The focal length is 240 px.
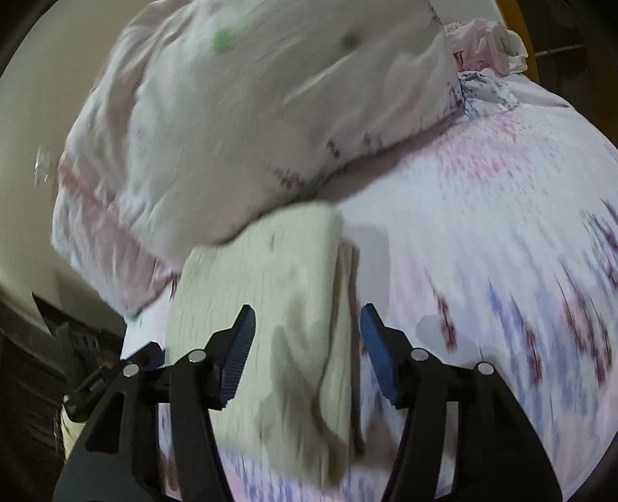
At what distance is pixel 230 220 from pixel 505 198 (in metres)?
0.280

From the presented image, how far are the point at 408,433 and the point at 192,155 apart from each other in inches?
9.50

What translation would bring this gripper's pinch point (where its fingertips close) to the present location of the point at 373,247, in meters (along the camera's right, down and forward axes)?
(0.053, -0.041, 0.064)

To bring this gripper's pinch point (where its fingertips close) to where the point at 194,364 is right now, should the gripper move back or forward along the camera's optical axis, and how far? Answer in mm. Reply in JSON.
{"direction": "back", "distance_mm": 60}

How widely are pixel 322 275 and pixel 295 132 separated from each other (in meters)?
0.121

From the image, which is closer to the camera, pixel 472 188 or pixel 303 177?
pixel 472 188

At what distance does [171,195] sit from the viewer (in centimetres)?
23.0

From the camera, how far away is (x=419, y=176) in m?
0.195

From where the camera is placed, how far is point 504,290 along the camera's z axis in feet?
0.359

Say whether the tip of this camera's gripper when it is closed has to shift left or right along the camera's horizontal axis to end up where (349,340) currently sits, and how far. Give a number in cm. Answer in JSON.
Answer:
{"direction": "right", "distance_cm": 2.7}

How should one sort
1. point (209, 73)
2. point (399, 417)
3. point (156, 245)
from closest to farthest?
point (399, 417) < point (209, 73) < point (156, 245)

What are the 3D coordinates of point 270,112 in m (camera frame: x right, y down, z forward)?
(-0.029, -0.111, 0.164)

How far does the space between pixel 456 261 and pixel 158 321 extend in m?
0.529

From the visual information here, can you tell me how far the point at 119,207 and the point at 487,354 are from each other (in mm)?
458

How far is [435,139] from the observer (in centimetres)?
20.0

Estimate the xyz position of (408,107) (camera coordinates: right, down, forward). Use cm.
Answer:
(9.4, -13.5, 17.7)

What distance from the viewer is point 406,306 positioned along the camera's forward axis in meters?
0.151

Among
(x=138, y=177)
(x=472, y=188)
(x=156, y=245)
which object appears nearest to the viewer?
(x=472, y=188)

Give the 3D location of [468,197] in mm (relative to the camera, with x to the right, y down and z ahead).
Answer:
(127, -43, 153)

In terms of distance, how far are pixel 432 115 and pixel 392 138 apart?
0.051 metres

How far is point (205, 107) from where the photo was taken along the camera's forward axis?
0.155m

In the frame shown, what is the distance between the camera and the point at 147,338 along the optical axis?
43.3 cm

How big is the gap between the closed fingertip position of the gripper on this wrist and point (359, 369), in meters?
0.060

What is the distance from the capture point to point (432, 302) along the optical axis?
140mm

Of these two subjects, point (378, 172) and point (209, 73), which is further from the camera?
point (378, 172)

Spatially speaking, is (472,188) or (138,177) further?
(138,177)

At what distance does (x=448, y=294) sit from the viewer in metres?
0.135
